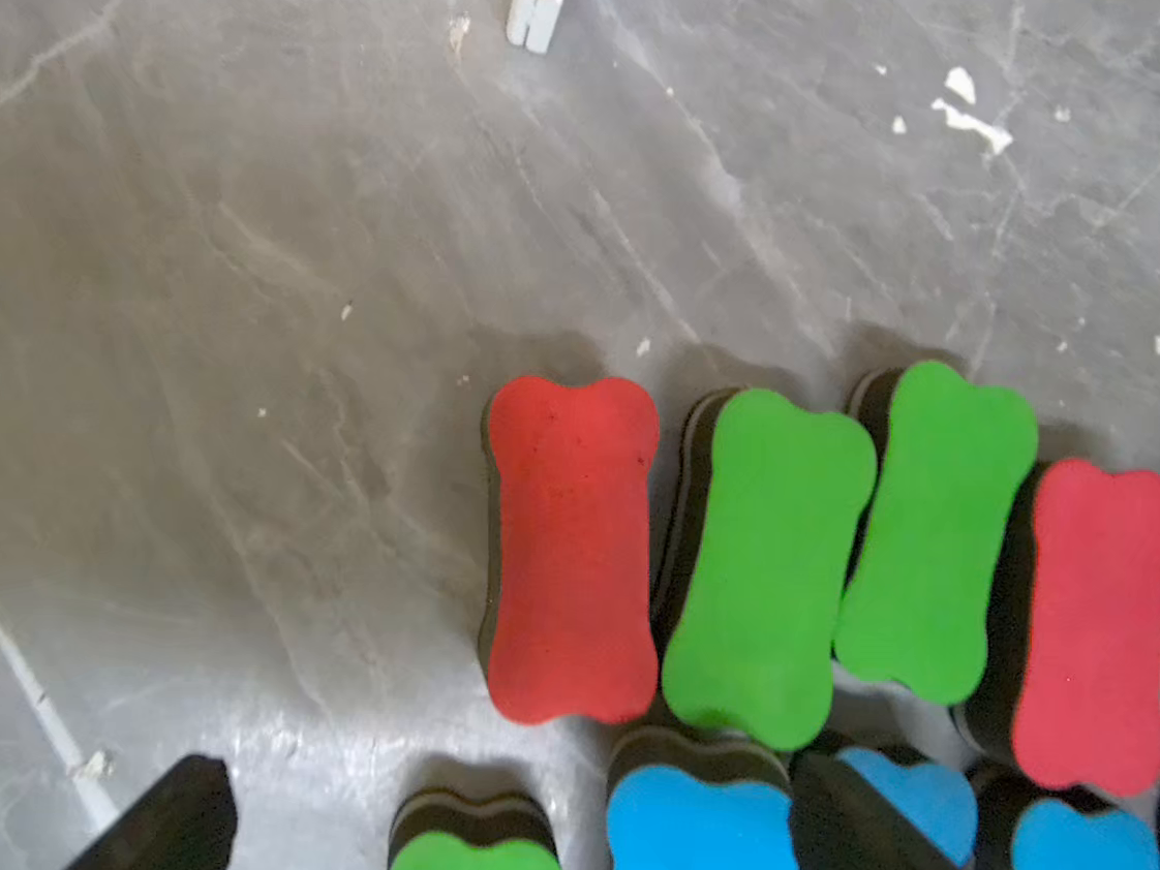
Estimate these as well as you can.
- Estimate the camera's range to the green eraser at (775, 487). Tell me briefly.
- Looks like 15.8 centimeters.
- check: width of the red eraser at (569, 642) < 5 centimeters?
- yep
